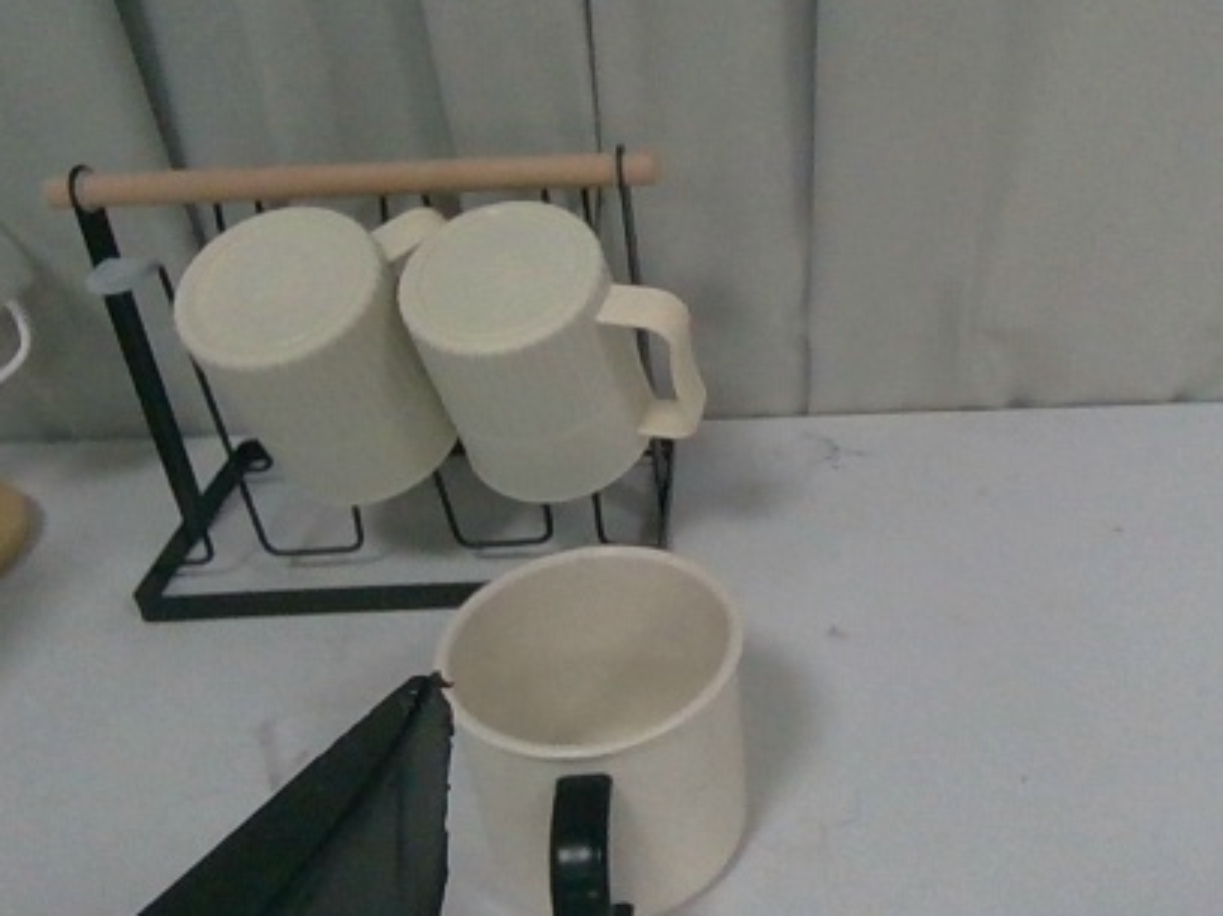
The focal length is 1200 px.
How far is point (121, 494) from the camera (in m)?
0.605
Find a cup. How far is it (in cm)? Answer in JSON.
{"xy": [590, 668], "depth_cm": 43.6}
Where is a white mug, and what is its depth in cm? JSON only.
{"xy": [283, 307], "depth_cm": 42.3}
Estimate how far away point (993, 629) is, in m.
0.499
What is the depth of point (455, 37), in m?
0.503
